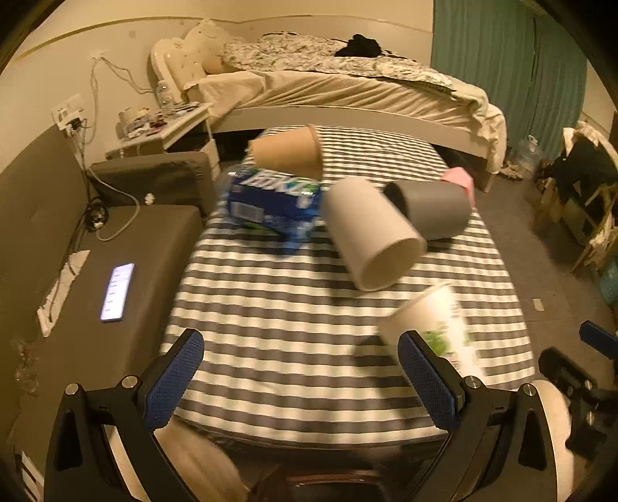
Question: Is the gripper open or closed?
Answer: It's open

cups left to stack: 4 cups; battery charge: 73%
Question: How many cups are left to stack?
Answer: 4 cups

Question: I want to know how far the spot @ [278, 309] is from the camera. Give it in centimeters.
Answer: 21.2 cm

Question: Need depth of the blue plastic-wrapped pack @ [272, 202] from the camera. Give it in centimeters.
Answer: 22.3 cm

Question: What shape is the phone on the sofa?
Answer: A rectangle

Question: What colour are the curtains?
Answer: The curtains are green.

